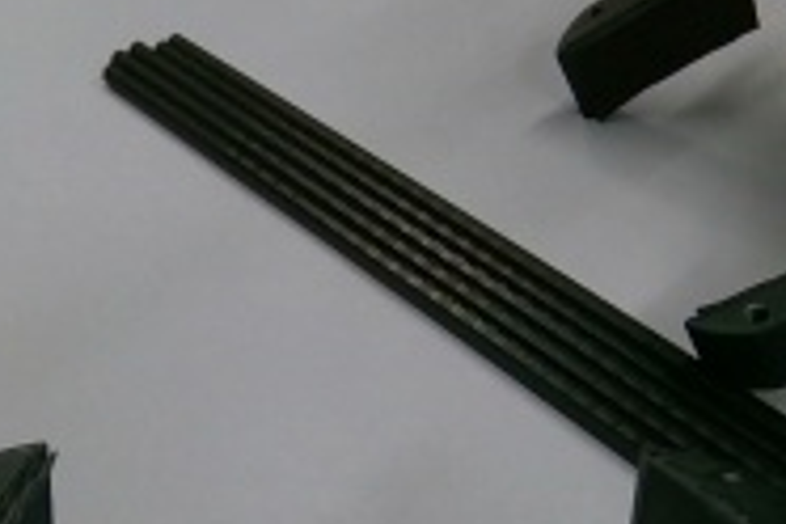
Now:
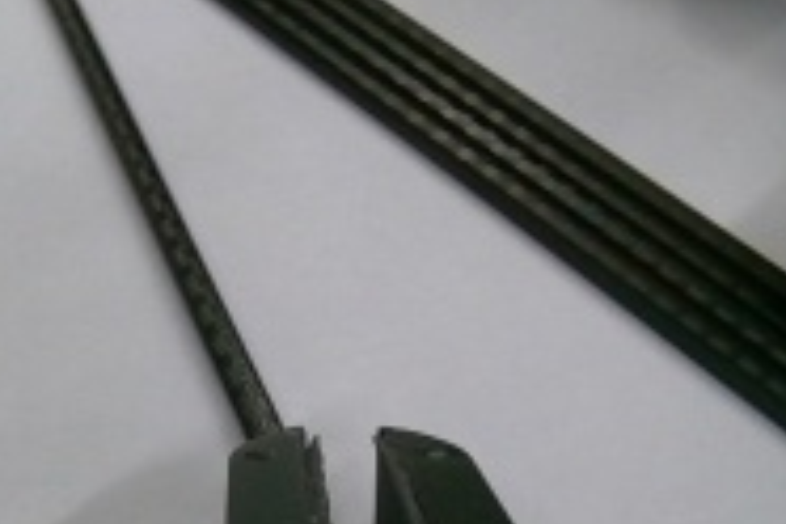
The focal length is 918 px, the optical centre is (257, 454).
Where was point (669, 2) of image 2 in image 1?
[584, 141]
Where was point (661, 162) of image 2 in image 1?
[579, 266]
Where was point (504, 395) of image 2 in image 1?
[456, 449]
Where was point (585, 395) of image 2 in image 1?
[521, 448]
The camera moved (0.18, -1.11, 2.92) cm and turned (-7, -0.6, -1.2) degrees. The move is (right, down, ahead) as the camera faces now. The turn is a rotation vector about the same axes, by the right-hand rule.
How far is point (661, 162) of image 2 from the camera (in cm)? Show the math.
Match in image 1: (579, 266)
Lens distortion: small
With the camera's turn undone = (579, 266) rotated by (7, 0.6, 1.2) degrees = (606, 152)
Shift in x = 606 - 661 = -55 px
Pixels from centre = 606 - 257 = 349 px
Depth = (focal length × move right - pixels from centre × move ahead) / shift = (918 × 0.18 - 349 × 2.92) / (-55) = (165.24 - 1019.08) / (-55) = -853.84 / (-55) = 15.5 cm
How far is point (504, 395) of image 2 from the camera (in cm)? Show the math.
Match in image 1: (456, 449)
Lens distortion: small
With the camera's turn undone = (456, 449) rotated by (7, 0.6, 1.2) degrees = (469, 340)
Shift in y = 340 - 395 = -55 px
Pixels from centre = 340 - 454 = -114 px
Depth = (focal length × move down - pixels from centre × move ahead) / shift = (918 × (-1.11) - (-114) × 2.92) / (-55) = (-1018.98 - (-332.88)) / (-55) = -686.1 / (-55) = 12.5 cm
